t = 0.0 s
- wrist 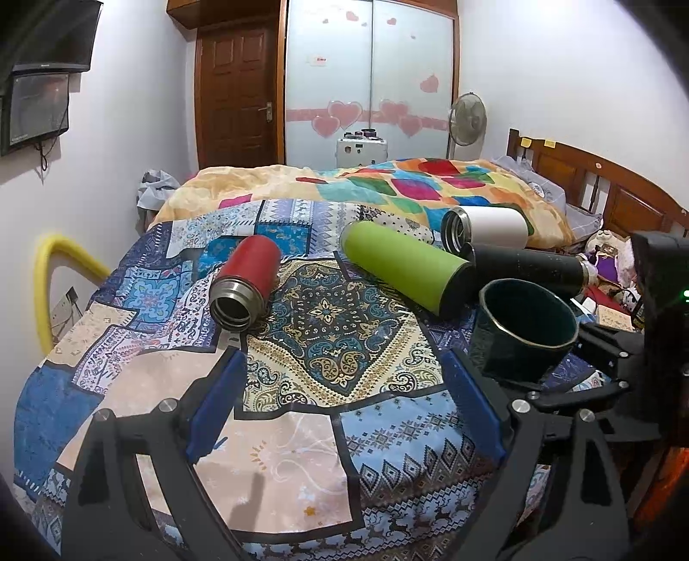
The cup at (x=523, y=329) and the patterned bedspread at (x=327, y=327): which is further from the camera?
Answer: patterned bedspread
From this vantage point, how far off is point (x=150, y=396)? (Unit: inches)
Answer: 6.5
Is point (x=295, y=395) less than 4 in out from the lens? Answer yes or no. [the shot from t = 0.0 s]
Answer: No
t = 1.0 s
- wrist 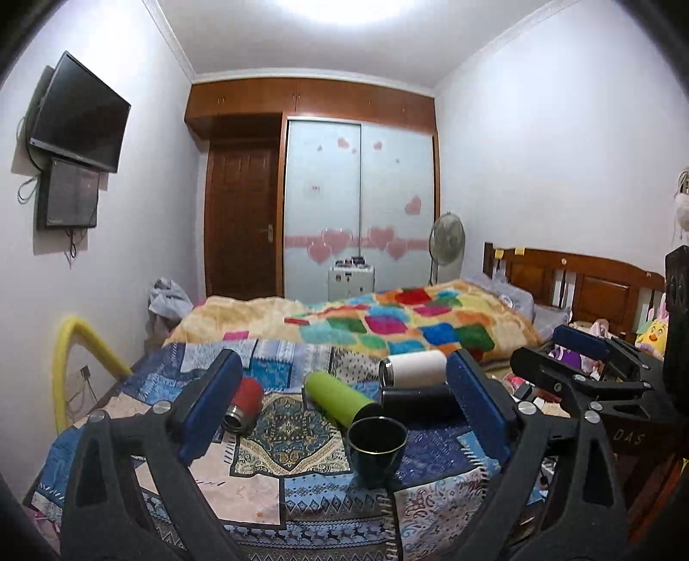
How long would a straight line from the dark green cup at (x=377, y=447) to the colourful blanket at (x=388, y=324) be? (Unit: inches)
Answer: 29.6
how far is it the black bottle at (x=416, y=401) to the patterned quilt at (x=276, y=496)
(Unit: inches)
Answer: 10.7
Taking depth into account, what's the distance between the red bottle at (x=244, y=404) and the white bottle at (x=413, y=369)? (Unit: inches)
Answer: 12.9
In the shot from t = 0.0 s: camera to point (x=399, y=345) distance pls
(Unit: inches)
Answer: 9.3
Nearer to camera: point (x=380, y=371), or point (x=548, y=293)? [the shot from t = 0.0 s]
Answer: point (x=548, y=293)
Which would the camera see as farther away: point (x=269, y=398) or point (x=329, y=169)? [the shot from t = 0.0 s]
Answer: point (x=329, y=169)
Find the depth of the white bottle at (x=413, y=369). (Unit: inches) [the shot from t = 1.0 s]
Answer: 19.5
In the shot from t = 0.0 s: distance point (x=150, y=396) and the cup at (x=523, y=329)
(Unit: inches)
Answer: 12.2
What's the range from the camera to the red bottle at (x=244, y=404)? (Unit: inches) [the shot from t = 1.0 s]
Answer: 15.2
